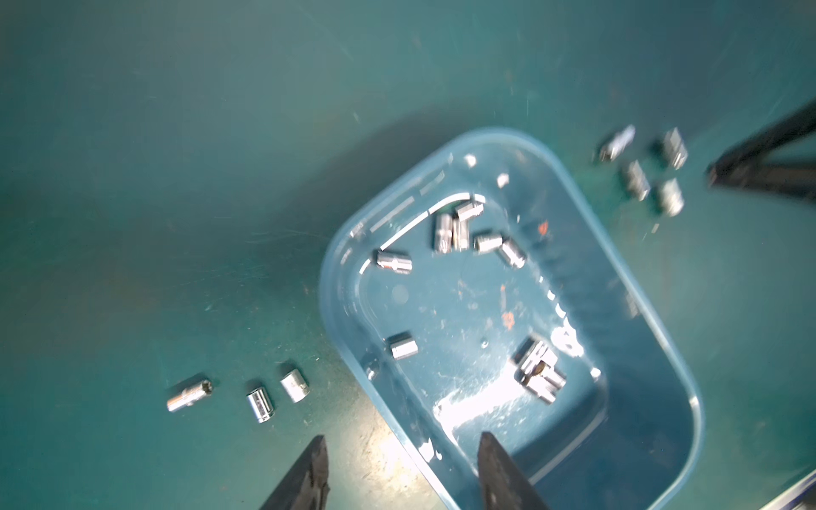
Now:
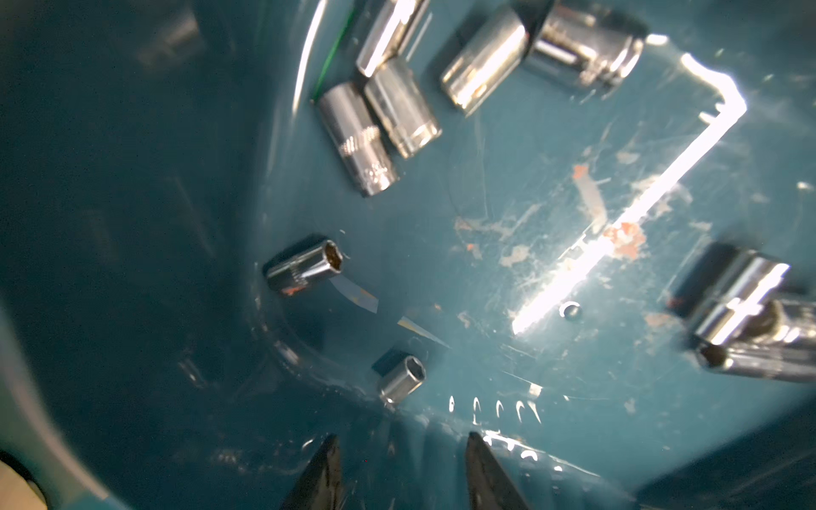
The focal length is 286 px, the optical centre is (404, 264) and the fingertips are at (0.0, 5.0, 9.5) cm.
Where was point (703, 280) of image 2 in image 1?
[525, 349]
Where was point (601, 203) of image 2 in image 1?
[505, 302]
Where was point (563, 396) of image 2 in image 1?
[465, 387]
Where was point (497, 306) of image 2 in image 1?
[458, 324]
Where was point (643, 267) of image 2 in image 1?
[511, 334]
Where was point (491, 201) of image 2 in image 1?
[473, 281]
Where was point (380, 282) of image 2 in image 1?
[415, 287]
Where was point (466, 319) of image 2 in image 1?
[443, 324]
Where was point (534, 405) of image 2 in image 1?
[451, 386]
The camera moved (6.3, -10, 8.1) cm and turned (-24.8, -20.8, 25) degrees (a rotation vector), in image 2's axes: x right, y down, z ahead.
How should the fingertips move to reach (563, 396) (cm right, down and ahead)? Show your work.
In image 1: (465, 387)
Lens distortion: small
With the camera's turn undone = (465, 387) rotated by (24.8, 20.8, -25) degrees = (604, 203)
Disparity in y = 203 - 396 = -193 px
Pixels from centre = 203 - 264 = -61 px
Depth = (focal length * move down - pixels from centre * move ahead) / disparity = (286 * (-10) - (-61) * 8.1) / (-193) = (-2860 - (-494.1)) / (-193) = -2365.9 / (-193) = 12.3 cm
Right of the camera ~ 6.9 cm
Down from the camera ~ 5.3 cm
From the fingertips = (right, down, depth) - fingertips = (6.9, 5.3, 12.3) - (0.0, 5.0, 9.5) = (6.9, 0.3, 2.8) cm
Would the fingertips close on that exact spot? no
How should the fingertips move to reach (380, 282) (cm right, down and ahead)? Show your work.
In image 1: (415, 287)
Lens distortion: small
With the camera's turn undone = (415, 287) rotated by (24.8, 20.8, -25) degrees = (509, 124)
Disparity in y = 124 - 282 = -158 px
Pixels from centre = 124 - 264 = -140 px
Depth = (focal length * move down - pixels from centre * move ahead) / disparity = (286 * (-10) - (-140) * 8.1) / (-158) = (-2860 - (-1134)) / (-158) = -1726 / (-158) = 10.9 cm
Right of the camera = (x - centre x) * depth / focal length = (380 - 404) * 10.9 / 286 = -0.9 cm
Down from the camera = (y - centre y) * depth / focal length = (282 - 264) * 10.9 / 286 = 0.7 cm
From the fingertips = (right, down, depth) - fingertips = (-0.9, 0.7, 10.9) - (0.0, 5.0, 9.5) = (-0.9, -4.3, 1.4) cm
Would the fingertips close on that exact spot? no
